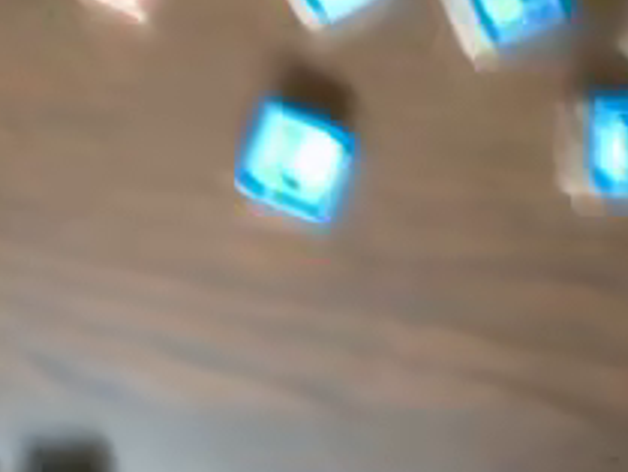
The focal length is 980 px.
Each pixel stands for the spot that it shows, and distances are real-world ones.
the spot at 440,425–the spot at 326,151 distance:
10.8 centimeters.
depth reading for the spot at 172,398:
34.3 centimeters.
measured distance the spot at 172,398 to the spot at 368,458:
7.2 centimeters.
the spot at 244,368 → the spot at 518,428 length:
9.8 centimeters.
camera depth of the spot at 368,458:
34.8 centimeters.
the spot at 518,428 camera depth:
35.2 centimeters.
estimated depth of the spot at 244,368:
34.5 centimeters.
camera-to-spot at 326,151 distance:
31.5 centimeters.
